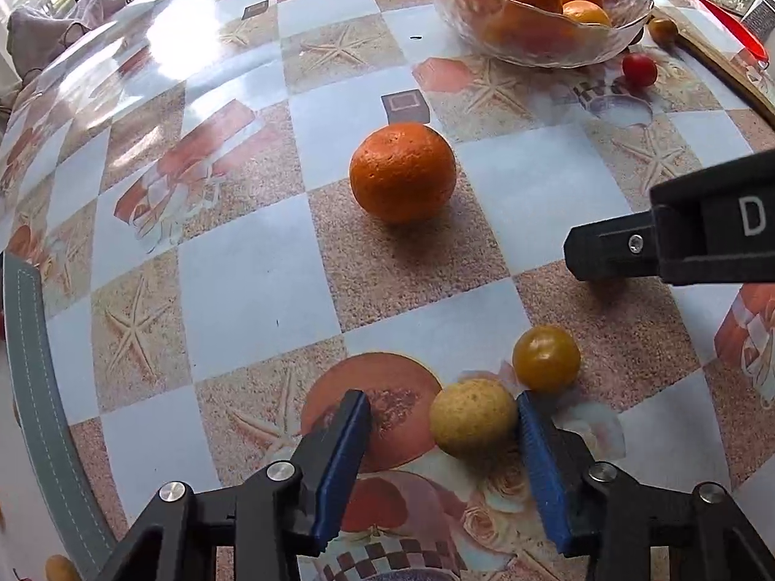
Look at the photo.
Q: What's the camera's distance to the loose orange? Give it in centimeters. Round it.
A: 12
Q: Let's figure out how wide the loose orange is. Give it in centimeters. Round it.
A: 4
Q: Tell me the width of the pale yellow fruit in the real world. Give it in centimeters. Round it.
A: 3
Q: I need the actual distance from the loose orange located at (403, 172) to the yellow tomato located at (546, 350), not the on-screen one. Give it in centimeters. Round it.
A: 7
Q: How far off is the yellow tomato located at (546, 350) from whoever took this picture? Give it in centimeters. Round it.
A: 11
Q: Does the pale yellow fruit or the red tomato located at (639, 70) sit farther from the camera?
A: red tomato
